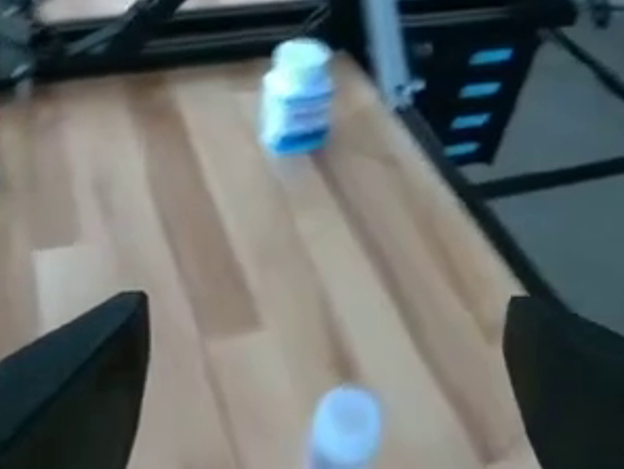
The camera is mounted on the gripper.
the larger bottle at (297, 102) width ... 5.4 centimeters
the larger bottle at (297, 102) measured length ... 9.2 centimeters
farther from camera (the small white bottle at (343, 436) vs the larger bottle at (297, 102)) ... the larger bottle
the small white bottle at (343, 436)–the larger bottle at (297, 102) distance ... 27.8 centimeters
